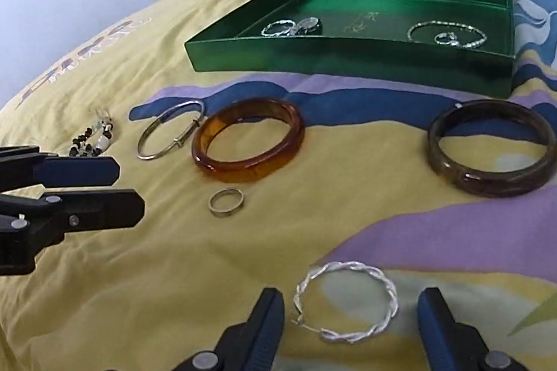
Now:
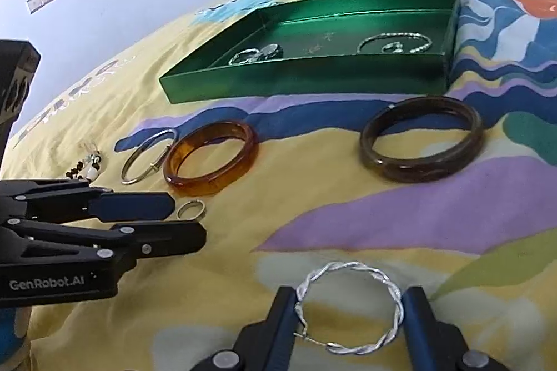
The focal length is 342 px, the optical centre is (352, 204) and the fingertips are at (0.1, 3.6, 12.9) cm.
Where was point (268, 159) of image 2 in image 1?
[321, 148]
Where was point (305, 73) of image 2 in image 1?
[350, 54]
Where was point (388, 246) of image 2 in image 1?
[472, 269]
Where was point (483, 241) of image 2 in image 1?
out of view
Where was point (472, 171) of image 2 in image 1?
[551, 193]
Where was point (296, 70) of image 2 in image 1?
[341, 50]
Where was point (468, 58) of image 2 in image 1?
[532, 63]
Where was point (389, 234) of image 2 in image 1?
[471, 255]
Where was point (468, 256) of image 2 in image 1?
[553, 285]
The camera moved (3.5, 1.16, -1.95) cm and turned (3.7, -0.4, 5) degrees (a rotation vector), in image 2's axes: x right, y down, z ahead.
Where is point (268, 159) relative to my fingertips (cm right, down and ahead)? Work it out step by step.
Same point in image 1: (321, 148)
Lens distortion: small
Corrected for the turn = (321, 148) rotated by (-3.7, 0.4, -5) degrees = (320, 173)
Disparity in x = 320 - 268 = 52 px
Pixels from centre = 320 - 352 = -32 px
Depth = (focal length * move right - pixels from centre * move ahead) / disparity = (342 * 3.5 - (-32) * (-1.95)) / 52 = (1197 - 62.4) / 52 = 1134.6 / 52 = 21.8 cm
Right of the camera ≈ -5.5 cm
Down from the camera ≈ -3.0 cm
Offset = (right, down, depth) - fingertips = (-5.5, -3.0, 21.8) - (0.1, 3.6, 12.9) = (-5.6, -6.6, 8.9) cm
Would closing now pinch that exact spot? no
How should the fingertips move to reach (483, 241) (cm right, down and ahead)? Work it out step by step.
Same point in image 1: out of view, so can't triangulate
Depth by eye ≈ 13.3 cm
Right of the camera ≈ 5.4 cm
Down from the camera ≈ 1.6 cm
Offset = (right, down, depth) - fingertips = (5.4, 1.6, 13.3) - (0.1, 3.6, 12.9) = (5.3, -2.0, 0.4) cm
Would closing now pinch that exact spot? no
